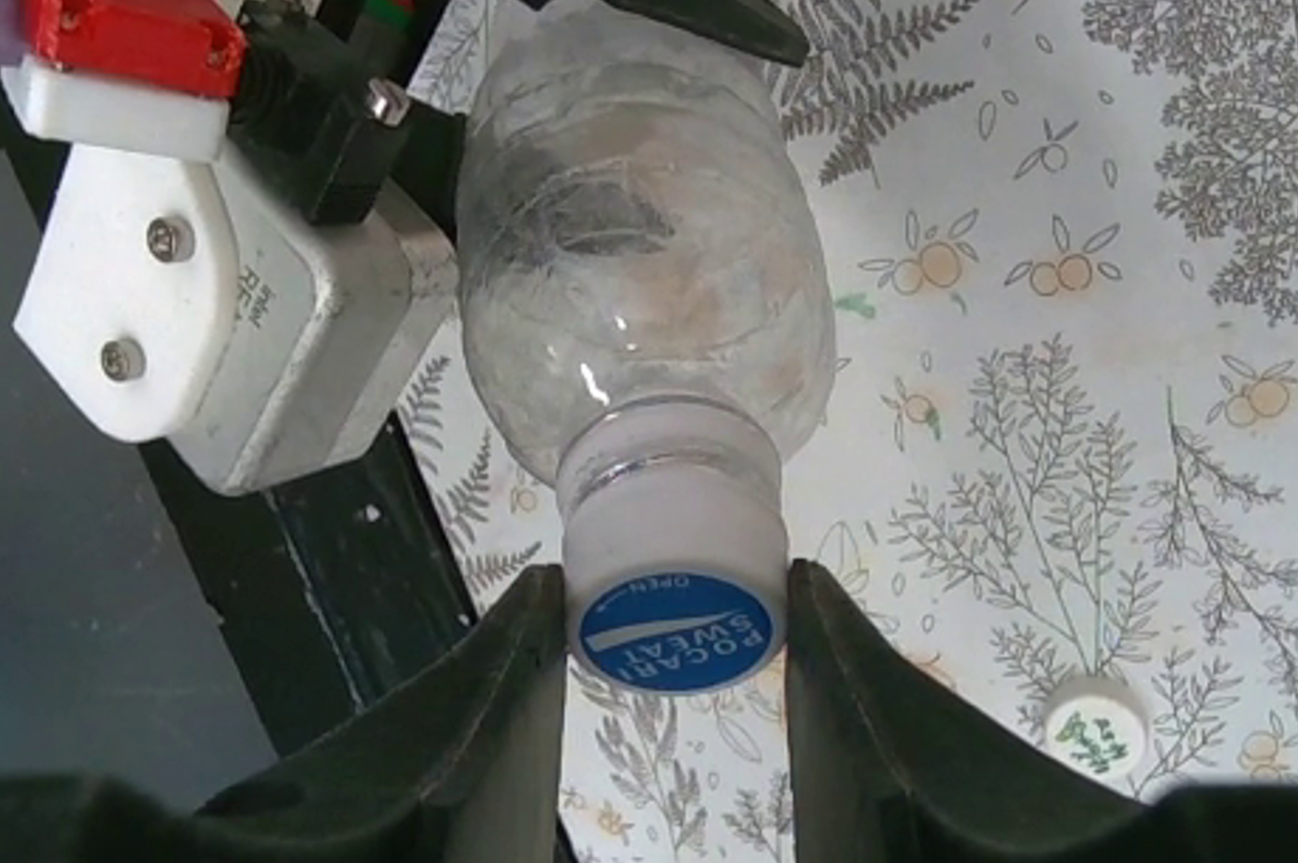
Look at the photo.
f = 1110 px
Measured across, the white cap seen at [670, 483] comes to one inch.
